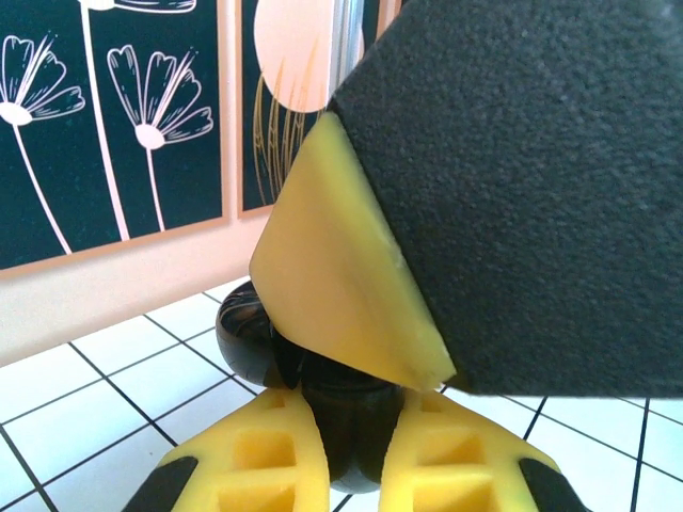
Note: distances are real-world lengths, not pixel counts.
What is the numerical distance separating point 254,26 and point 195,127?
0.18m

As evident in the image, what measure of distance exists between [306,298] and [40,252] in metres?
0.55

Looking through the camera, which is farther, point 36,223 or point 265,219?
point 265,219

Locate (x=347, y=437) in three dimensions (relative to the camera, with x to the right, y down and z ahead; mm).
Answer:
(1, 34, 79)

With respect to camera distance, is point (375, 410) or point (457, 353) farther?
point (375, 410)

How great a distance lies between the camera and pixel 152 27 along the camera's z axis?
51.8cm

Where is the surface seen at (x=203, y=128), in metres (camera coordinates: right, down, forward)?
(-0.200, -0.191, 0.617)

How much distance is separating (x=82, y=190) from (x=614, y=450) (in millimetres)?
667

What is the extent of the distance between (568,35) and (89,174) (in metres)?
0.58

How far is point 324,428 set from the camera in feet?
0.26

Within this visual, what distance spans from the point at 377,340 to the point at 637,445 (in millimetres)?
541

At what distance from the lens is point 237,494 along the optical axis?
0.06 meters

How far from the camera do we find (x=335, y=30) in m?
0.77

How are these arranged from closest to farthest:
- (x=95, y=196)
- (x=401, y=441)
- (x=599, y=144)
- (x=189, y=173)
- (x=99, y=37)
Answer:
1. (x=599, y=144)
2. (x=401, y=441)
3. (x=99, y=37)
4. (x=95, y=196)
5. (x=189, y=173)

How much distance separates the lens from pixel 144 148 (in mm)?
555

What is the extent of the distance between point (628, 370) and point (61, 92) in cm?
57.1

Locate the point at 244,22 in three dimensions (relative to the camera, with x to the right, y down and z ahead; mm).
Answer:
(-140, -350, 621)

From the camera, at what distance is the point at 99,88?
1.610ft

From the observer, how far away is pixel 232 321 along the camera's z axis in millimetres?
82

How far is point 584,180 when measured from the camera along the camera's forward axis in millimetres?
40

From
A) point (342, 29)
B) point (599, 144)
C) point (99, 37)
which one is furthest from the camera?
point (342, 29)

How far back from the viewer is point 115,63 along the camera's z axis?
1.630 ft

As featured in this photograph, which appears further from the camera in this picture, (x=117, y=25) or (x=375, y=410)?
(x=117, y=25)
